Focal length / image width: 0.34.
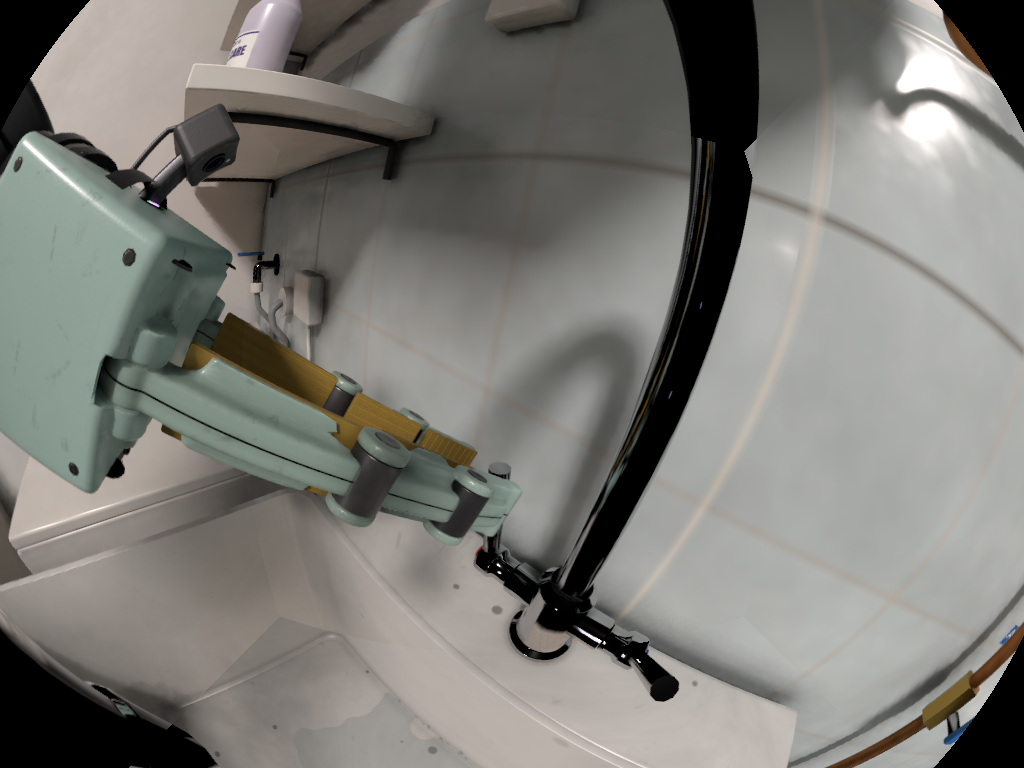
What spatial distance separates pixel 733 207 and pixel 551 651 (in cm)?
29.3

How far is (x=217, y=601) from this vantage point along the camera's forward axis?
0.769 ft

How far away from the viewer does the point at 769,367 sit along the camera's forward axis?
0.161 meters

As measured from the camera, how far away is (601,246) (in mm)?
211

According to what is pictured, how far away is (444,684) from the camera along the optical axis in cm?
22.0

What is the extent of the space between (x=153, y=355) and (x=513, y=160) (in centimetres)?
26.5

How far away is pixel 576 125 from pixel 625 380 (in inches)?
7.41

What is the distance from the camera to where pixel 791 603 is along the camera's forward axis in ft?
0.523

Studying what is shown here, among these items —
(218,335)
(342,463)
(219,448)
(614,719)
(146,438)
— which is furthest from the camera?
(146,438)

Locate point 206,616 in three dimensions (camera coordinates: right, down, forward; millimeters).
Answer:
(-359, 273, 220)

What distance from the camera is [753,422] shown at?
0.172 meters

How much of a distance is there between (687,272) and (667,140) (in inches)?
4.98

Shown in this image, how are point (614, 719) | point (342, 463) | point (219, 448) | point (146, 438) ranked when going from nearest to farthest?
1. point (219, 448)
2. point (342, 463)
3. point (614, 719)
4. point (146, 438)

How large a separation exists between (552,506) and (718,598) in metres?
0.164

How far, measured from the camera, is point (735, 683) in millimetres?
188

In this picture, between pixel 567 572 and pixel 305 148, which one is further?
pixel 305 148

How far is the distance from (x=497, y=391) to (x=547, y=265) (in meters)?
0.113

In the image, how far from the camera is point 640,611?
24.4 cm

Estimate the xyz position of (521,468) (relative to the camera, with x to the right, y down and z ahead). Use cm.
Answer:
(0.8, 7.3, 29.3)

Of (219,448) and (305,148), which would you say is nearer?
(219,448)

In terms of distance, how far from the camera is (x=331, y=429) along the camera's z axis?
0.348 ft

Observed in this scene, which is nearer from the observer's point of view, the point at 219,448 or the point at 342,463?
the point at 219,448

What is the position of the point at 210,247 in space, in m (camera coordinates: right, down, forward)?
(-0.115, -0.052, 0.088)
